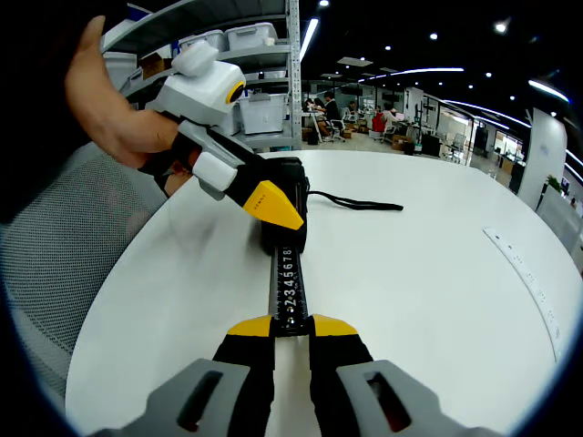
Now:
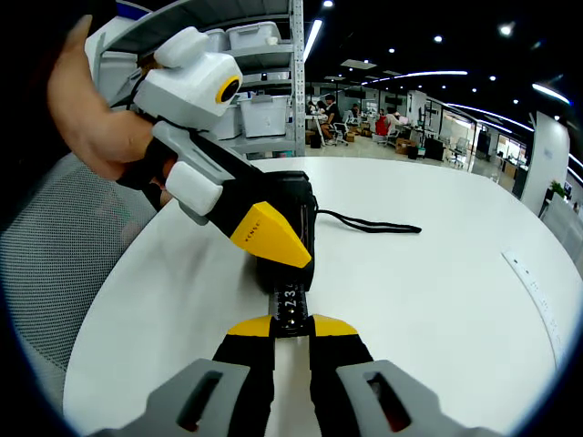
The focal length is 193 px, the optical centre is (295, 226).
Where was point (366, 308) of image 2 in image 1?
[351, 264]
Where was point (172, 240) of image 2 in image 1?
[183, 220]
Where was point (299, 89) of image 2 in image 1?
[295, 88]
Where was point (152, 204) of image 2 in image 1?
[163, 192]
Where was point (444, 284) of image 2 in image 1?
[423, 250]
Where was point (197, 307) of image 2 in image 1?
[208, 267]
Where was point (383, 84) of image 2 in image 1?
[379, 81]
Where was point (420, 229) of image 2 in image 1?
[402, 207]
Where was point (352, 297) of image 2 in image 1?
[340, 256]
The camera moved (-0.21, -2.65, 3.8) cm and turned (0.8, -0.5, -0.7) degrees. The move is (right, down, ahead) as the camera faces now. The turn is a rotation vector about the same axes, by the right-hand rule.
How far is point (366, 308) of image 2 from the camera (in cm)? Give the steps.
In image 1: (351, 264)
Lens distortion: too large to triangulate
Depth ≈ 13.9 cm
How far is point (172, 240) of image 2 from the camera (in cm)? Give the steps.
In image 1: (183, 220)
Lens distortion: too large to triangulate
Depth ≈ 21.5 cm
